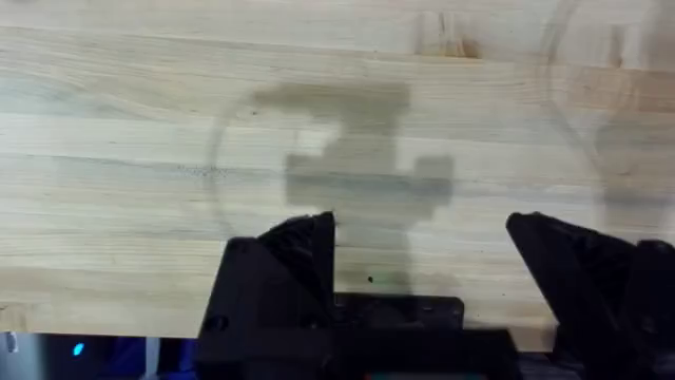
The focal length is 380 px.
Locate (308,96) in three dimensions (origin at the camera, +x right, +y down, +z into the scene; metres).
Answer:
(-0.030, -0.111, 0.437)

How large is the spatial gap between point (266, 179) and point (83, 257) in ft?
0.80

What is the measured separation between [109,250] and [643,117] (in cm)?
65.5

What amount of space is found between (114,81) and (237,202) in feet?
0.62

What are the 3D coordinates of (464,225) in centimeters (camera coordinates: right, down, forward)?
(15.9, 3.8, 46.8)

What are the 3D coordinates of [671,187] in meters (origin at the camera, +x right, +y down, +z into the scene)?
(0.407, -0.008, 0.464)

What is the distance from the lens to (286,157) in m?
0.45

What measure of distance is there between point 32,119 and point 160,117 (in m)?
0.15

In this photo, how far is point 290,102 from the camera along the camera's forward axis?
0.44m

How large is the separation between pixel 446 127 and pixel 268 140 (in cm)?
20.8

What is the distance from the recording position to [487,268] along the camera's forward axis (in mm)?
479

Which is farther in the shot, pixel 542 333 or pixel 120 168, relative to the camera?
pixel 542 333

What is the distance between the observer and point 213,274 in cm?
47.5

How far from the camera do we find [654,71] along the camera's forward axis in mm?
439

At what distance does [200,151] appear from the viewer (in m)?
0.45

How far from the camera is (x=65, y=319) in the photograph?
48.3cm

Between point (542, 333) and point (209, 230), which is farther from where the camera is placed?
point (542, 333)

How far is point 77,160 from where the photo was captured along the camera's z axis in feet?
1.46

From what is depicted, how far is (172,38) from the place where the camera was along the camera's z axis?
0.42 m

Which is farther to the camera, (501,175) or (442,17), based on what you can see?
(501,175)

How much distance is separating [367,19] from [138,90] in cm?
26.8
